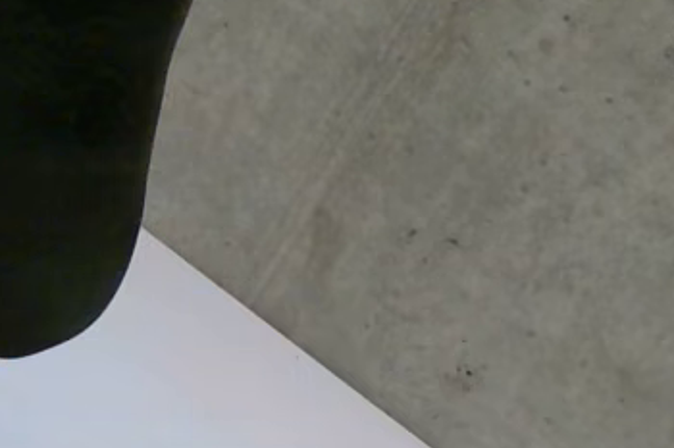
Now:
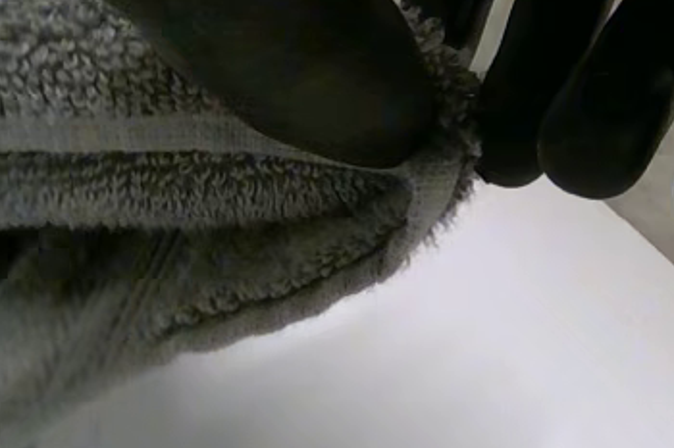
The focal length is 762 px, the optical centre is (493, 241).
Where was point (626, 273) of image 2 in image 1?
out of view
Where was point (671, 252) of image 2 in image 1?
out of view
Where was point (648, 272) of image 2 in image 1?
out of view
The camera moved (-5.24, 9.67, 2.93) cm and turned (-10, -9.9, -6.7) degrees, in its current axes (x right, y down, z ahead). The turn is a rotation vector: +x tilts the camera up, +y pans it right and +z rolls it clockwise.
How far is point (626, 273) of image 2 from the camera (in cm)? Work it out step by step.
Same point in image 1: out of view, so can't triangulate
Depth by eye ≈ 60.8 cm
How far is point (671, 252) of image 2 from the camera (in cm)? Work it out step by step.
Same point in image 1: out of view, so can't triangulate
Depth by eye ≈ 67.2 cm
